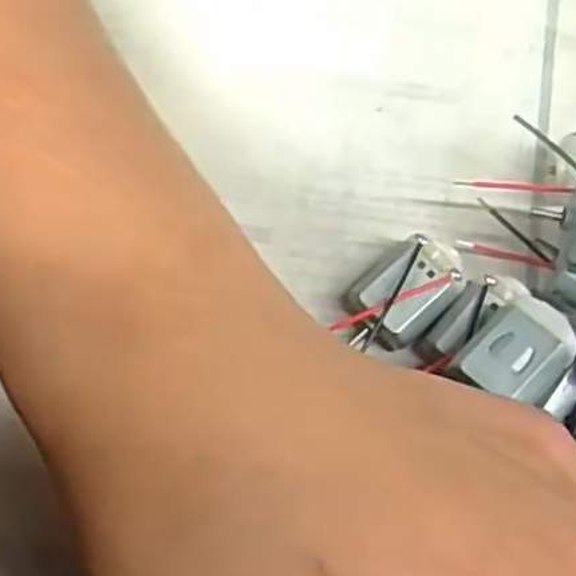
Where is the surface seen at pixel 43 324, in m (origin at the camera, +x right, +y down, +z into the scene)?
(-0.037, 0.006, 0.133)

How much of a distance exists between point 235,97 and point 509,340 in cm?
10.6

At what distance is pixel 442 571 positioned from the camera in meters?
0.116

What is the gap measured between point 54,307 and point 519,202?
0.136m

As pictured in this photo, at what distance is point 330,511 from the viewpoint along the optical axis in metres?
0.119

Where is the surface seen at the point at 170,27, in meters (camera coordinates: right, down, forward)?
(-0.032, -0.072, 0.244)

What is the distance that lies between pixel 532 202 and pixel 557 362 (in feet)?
0.186

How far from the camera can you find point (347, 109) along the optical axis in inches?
9.25

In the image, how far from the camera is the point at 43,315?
13.3 cm

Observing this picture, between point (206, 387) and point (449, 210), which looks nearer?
point (206, 387)

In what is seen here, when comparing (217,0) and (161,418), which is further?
(217,0)

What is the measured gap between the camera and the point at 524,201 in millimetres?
225

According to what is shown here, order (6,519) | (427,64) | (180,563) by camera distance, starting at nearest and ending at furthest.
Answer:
(180,563) < (6,519) < (427,64)

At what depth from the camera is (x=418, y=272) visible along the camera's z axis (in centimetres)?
20.7

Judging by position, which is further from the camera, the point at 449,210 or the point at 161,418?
the point at 449,210

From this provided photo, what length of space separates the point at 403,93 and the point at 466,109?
0.058ft

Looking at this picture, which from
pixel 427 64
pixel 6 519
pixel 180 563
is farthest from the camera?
pixel 427 64

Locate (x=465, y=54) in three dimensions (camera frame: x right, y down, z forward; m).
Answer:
(0.049, -0.064, 0.237)

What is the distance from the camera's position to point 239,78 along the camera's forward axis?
24.1 centimetres

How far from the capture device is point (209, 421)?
0.413 feet

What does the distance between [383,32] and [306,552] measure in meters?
0.163

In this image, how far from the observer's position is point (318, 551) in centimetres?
11.6

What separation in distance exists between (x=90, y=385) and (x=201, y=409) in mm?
17
